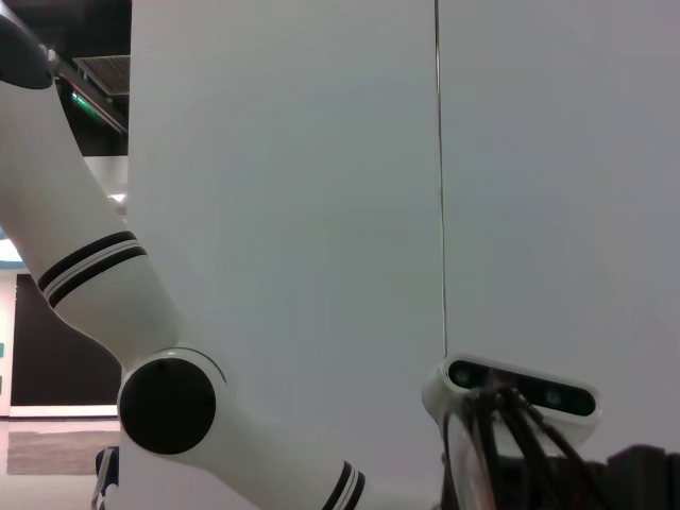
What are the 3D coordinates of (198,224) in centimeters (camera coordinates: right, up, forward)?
(-17.4, 3.8, 75.1)

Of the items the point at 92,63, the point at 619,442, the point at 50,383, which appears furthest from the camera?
the point at 50,383

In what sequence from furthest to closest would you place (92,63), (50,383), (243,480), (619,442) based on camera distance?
(50,383), (92,63), (619,442), (243,480)

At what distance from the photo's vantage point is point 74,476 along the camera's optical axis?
3.54 metres

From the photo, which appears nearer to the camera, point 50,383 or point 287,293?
point 287,293

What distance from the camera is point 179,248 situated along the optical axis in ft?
2.46

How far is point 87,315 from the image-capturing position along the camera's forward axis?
409 millimetres

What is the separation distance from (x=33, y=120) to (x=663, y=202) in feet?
2.08

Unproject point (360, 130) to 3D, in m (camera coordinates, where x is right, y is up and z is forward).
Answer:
(0.016, 0.149, 0.752)

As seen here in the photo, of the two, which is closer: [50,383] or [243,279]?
[243,279]

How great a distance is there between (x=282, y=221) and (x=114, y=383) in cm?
425.1

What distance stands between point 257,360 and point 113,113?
11.840 feet

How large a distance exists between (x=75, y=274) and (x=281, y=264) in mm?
349

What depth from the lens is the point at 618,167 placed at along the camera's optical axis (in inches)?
28.72

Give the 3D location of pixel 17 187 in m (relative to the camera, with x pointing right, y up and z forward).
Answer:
(-0.201, 0.043, 0.397)

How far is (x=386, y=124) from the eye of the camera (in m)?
0.75

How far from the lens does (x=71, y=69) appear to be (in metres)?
3.69

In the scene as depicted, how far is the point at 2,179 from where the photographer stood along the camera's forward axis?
395 millimetres

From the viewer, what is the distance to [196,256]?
0.75 meters

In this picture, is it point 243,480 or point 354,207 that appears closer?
point 243,480

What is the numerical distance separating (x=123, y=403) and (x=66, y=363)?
465.3 centimetres

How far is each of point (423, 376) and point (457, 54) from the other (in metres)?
0.37

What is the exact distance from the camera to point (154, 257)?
0.75 meters
